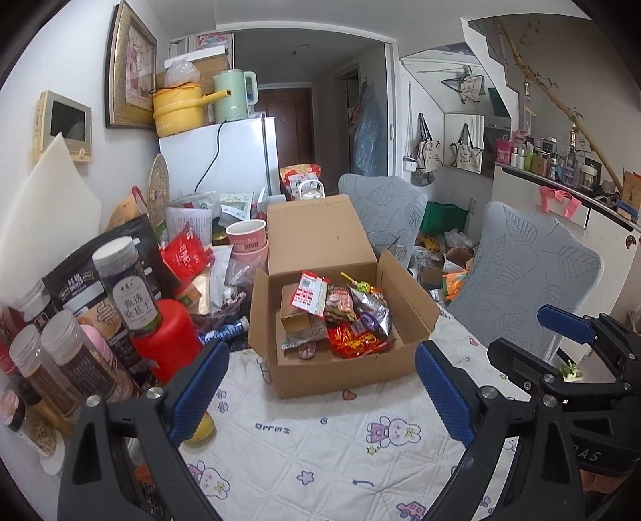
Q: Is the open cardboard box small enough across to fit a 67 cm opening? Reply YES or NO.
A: YES
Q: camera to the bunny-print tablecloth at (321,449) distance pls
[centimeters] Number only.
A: 26.6
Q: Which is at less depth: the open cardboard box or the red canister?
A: red canister
